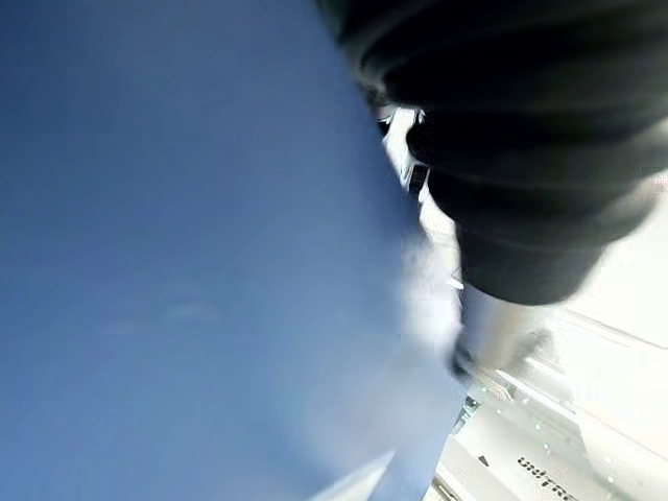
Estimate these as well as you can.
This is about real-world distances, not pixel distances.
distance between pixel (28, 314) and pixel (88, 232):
42 mm.
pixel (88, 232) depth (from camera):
96 mm.
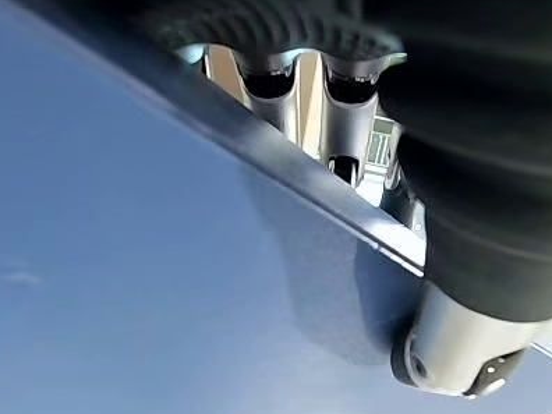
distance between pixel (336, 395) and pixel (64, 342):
68 mm.
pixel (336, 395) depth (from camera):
112 mm.
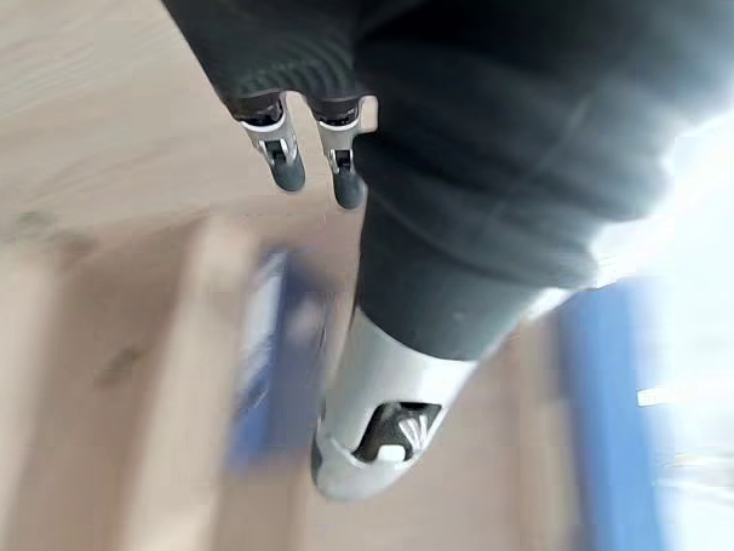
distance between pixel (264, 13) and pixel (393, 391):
71 mm.
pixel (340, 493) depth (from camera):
101 mm.
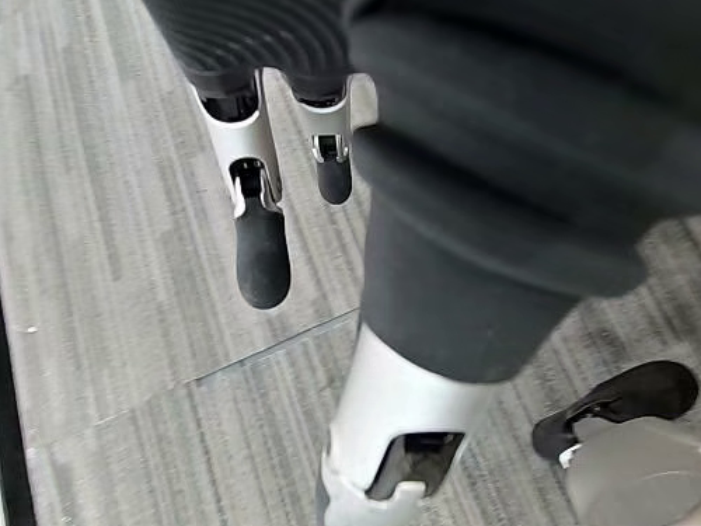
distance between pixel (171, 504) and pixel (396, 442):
707 mm.
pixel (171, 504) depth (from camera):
630 mm.
